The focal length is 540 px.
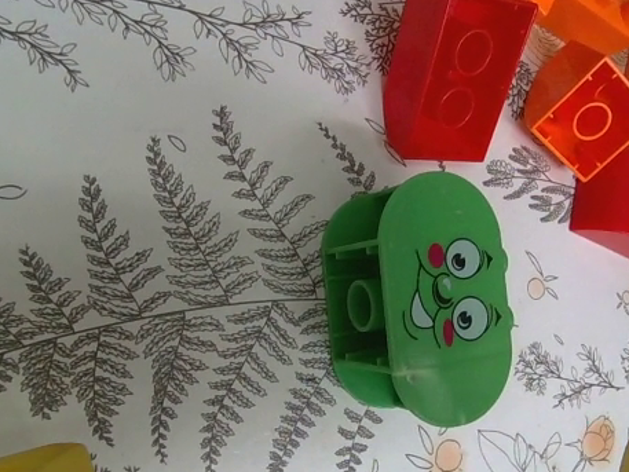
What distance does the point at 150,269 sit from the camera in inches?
5.18

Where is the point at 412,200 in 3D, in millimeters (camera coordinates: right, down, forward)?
(24, -9, 129)

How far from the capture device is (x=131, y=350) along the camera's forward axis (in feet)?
0.419

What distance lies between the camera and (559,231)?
19.4 cm

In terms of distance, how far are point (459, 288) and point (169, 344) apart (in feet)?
0.237

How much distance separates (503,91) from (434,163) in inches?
1.16

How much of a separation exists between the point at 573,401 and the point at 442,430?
61 millimetres

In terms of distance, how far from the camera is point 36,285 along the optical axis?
0.121m

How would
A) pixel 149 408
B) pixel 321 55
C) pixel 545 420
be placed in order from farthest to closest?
pixel 545 420, pixel 321 55, pixel 149 408

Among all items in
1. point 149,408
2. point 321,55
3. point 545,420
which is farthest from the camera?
point 545,420

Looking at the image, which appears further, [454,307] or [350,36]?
[350,36]

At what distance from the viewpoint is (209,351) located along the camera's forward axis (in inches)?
5.32

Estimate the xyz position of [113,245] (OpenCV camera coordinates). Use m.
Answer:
(-0.047, 0.002, 0.129)

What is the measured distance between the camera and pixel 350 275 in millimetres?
145

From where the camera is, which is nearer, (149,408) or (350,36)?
(149,408)

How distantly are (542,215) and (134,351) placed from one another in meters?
0.145

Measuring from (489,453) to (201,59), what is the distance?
148mm

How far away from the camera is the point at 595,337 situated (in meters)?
0.197

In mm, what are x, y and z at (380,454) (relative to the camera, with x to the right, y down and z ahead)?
(19, 64, 152)

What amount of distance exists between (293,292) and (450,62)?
77 mm

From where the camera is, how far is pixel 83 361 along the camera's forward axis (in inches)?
4.84

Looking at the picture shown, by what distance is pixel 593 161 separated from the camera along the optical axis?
185 millimetres

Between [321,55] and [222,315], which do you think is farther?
[321,55]
